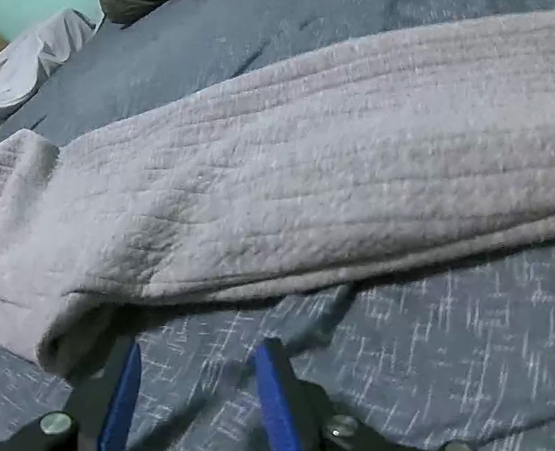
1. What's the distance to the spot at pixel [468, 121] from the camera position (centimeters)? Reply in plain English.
The spot at pixel [468, 121] appears at a camera distance of 17 centimeters.
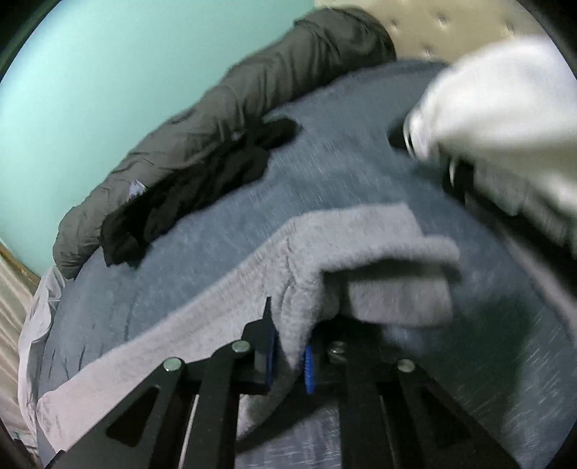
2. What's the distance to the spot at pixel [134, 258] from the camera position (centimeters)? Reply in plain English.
The spot at pixel [134, 258] appears at a camera distance of 38 centimeters.
